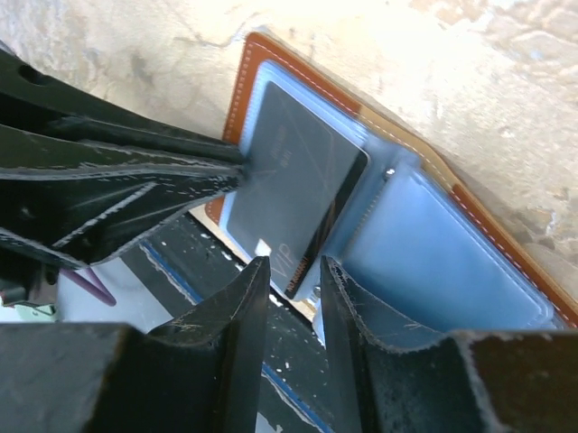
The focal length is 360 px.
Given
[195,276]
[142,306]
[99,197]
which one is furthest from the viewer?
[142,306]

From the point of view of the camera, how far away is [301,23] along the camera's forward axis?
0.129 m

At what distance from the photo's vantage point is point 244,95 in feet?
0.512

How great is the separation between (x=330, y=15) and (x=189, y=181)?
0.270 ft

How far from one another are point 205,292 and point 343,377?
18.7 cm

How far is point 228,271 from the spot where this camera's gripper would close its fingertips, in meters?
0.082

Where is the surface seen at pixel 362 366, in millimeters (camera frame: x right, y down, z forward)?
(10, 23, 56)

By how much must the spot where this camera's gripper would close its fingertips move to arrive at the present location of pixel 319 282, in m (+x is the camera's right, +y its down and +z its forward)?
(0.012, 0.010, 0.015)

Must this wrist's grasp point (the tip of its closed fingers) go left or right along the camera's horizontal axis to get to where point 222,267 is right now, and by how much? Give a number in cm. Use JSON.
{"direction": "left", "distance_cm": 4.4}

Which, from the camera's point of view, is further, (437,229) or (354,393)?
(437,229)

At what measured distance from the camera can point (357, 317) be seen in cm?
8.2

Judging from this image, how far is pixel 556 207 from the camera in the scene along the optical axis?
0.099 m

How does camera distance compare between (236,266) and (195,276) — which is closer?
(236,266)

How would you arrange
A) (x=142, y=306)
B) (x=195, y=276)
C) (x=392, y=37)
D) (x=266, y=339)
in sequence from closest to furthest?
(x=392, y=37), (x=266, y=339), (x=195, y=276), (x=142, y=306)

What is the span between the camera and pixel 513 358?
0.032 m

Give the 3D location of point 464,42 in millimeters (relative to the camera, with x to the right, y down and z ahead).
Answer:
(47, -50, 99)

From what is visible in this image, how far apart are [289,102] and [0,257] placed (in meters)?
0.132

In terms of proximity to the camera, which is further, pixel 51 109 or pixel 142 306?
pixel 142 306

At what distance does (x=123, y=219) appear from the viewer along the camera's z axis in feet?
0.514

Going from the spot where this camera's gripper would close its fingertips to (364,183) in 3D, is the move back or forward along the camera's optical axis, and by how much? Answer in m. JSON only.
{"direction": "back", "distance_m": 0.023}

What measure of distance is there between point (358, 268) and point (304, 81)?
2.89 inches

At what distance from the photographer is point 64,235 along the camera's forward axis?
0.458 ft

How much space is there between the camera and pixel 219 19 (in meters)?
0.152

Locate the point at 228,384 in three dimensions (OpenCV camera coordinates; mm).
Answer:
(-12, 29, 63)

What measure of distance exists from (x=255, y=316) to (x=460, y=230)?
6.6 centimetres

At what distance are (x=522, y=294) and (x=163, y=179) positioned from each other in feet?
0.429

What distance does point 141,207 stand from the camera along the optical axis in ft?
0.501
